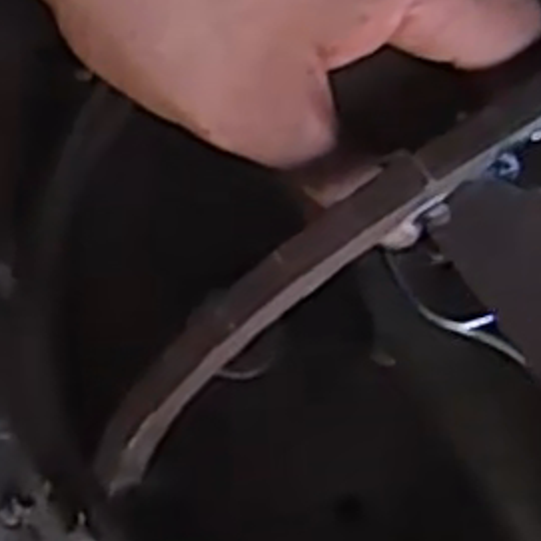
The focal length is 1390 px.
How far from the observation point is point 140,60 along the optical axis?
286 millimetres

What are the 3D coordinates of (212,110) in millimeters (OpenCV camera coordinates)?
(-12, -34, 293)

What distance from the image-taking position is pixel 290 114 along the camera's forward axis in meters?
0.298

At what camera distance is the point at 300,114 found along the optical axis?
0.299 m

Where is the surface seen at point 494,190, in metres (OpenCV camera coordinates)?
(0.049, -0.018, 0.305)

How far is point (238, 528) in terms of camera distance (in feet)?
1.202

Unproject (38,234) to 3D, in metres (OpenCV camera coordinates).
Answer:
(-0.068, -0.011, 0.407)

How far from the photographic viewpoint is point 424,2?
29.3cm

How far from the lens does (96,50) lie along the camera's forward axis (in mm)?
290

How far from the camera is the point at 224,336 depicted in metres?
0.303

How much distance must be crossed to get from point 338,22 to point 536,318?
0.247ft

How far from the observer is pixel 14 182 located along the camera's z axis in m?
0.403

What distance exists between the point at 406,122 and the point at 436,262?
38mm

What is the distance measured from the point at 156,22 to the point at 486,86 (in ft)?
0.248

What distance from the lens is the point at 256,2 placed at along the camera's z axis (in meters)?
0.282
